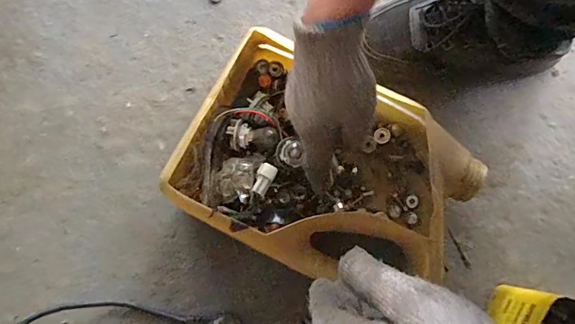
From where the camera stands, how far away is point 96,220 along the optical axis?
18.80 inches

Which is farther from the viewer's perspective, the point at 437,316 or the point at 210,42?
the point at 210,42

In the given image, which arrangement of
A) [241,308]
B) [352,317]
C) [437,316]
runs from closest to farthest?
[437,316] → [352,317] → [241,308]

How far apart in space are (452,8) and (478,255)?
0.272 meters

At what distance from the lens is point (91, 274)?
0.467 metres

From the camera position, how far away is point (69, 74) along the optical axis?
20.39 inches

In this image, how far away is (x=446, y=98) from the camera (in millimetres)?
499

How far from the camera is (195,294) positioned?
1.504 feet

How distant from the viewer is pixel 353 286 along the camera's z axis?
266mm

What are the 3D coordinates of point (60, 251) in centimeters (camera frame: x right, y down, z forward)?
(-26.0, 10.3, 47.5)

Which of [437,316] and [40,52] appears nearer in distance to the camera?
[437,316]

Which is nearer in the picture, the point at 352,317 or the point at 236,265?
the point at 352,317

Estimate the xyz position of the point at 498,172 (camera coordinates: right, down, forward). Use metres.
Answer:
(0.252, 0.012, 0.494)

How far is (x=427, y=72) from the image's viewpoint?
47.3 cm

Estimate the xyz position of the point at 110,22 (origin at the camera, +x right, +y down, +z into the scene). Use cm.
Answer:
(-22.6, -17.9, 53.1)

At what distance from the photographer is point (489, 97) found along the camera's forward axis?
508mm

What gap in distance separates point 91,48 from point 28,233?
0.773 feet

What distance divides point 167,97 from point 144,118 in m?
0.038

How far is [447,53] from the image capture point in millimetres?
457

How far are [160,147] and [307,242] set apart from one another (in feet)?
0.713

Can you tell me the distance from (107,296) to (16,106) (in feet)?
0.852

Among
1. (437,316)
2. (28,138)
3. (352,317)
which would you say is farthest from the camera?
(28,138)

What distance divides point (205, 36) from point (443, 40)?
0.286m
